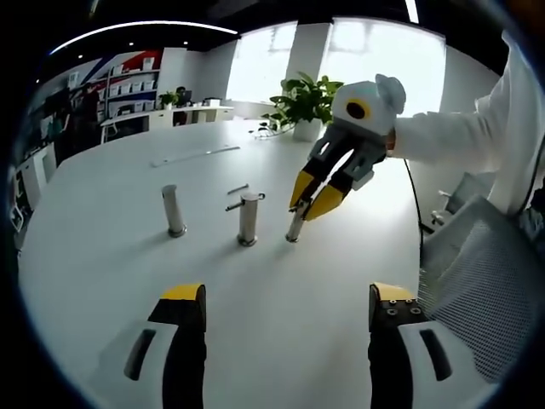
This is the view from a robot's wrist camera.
Q1. Locate a potted plant and estimate the distance from the camera (cm).
A1. <306, 102>, 72.6 centimetres

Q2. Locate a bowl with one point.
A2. I don't see a bowl.

Q3. Is the point at <421, 194> nearer to the point the photo was taken from than the point at <295, 75>? True or false?
A3. true

Q4. From this vantage point, how far off is the point at <326, 189>? Tell me briefly.
A4. Estimated at 19.3 centimetres.

